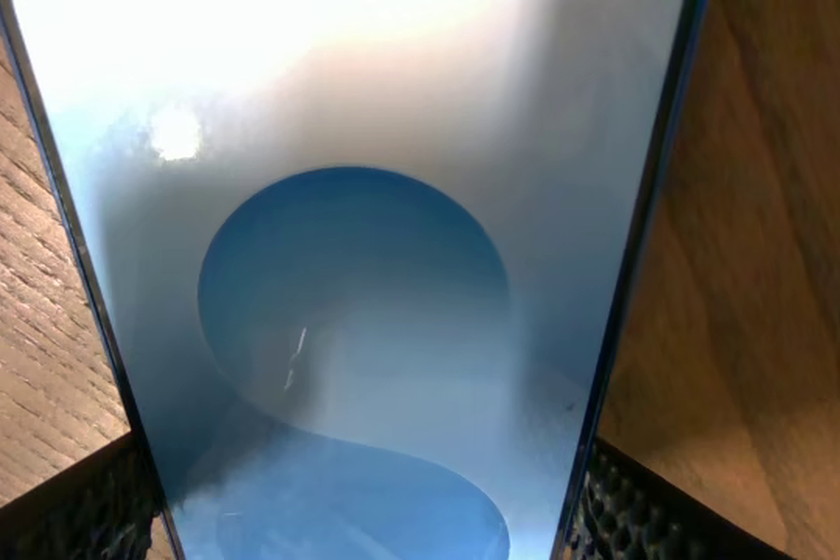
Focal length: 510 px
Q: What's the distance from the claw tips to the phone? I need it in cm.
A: 5.6 cm
